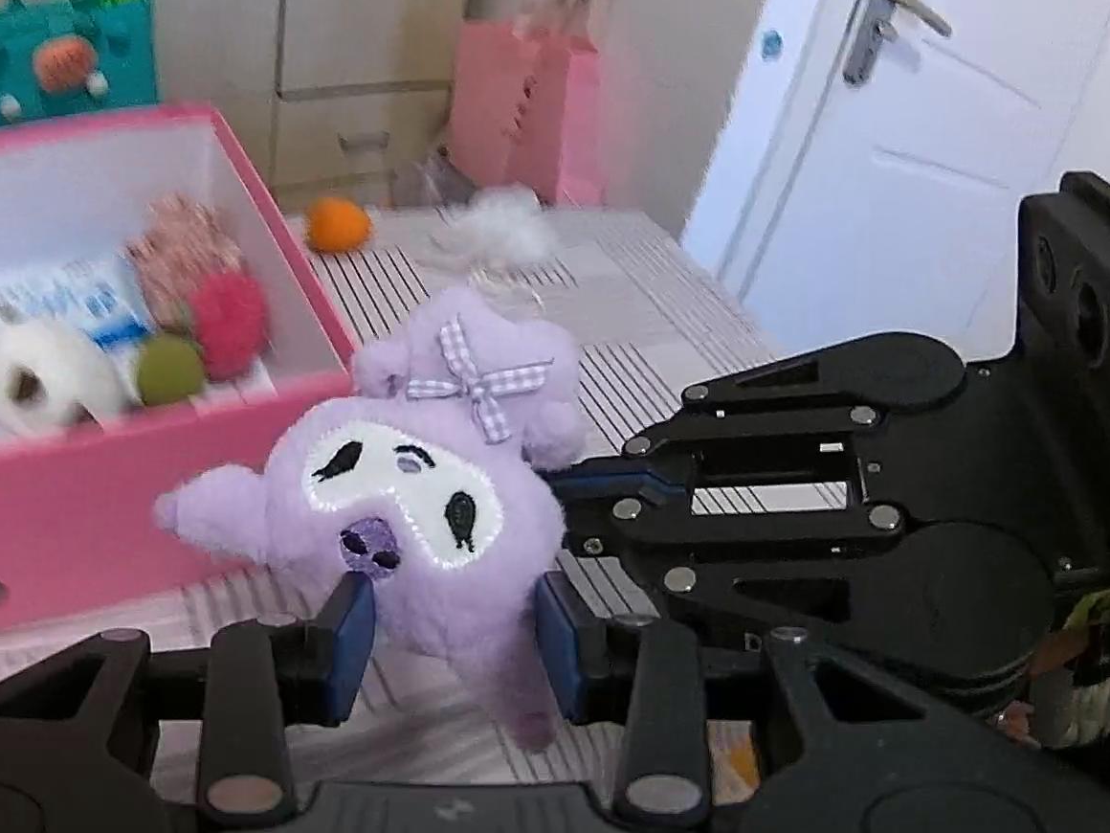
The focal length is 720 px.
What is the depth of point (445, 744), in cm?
27.5
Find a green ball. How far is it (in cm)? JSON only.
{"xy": [168, 371], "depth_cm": 35.4}
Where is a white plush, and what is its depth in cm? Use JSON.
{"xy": [34, 386], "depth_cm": 29.2}
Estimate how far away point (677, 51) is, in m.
0.772
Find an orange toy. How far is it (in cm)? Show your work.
Location: (338, 225)
Edge pixels: (304, 225), (372, 225)
Apparent span = 372 - 304 = 68 px
Real span ≈ 5.0 cm
Distance = focal length × real span / apparent span = 720 × 5.0 / 68 = 52.9 cm
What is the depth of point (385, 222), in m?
0.567
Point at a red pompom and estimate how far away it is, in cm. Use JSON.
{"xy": [226, 314], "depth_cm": 37.4}
